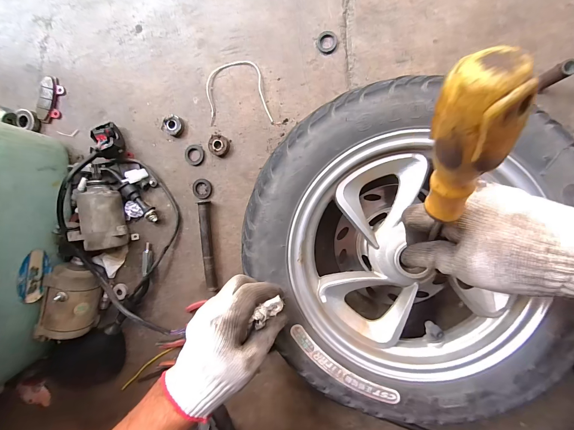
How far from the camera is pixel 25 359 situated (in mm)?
430

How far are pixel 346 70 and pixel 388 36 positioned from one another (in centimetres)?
6.9

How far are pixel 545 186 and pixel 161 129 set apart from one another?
49.6cm

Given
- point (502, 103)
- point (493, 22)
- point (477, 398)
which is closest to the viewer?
point (502, 103)

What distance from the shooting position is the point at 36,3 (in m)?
0.456

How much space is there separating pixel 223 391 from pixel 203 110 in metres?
0.378

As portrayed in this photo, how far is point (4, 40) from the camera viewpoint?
47.4 centimetres

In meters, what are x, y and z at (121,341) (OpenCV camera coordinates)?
(-0.292, 0.223, 0.485)

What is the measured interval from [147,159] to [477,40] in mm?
510

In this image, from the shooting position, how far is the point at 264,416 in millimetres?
468

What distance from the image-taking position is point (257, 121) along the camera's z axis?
0.417 m

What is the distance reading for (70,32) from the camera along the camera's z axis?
45.2 cm

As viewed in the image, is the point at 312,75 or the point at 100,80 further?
the point at 100,80

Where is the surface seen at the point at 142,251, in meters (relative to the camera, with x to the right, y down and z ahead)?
(-0.242, 0.060, 0.459)

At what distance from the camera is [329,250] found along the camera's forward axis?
39.7 centimetres

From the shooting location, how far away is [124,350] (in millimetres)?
490

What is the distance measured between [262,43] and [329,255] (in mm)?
329

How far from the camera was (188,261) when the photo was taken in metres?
0.458

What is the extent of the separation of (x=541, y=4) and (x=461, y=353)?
1.485 feet

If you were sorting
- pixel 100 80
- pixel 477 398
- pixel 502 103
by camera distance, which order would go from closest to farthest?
pixel 502 103 < pixel 477 398 < pixel 100 80

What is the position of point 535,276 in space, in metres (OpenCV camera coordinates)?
(0.165, 0.041, 0.183)

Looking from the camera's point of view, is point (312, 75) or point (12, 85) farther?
point (12, 85)

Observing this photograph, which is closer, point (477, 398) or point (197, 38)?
point (477, 398)
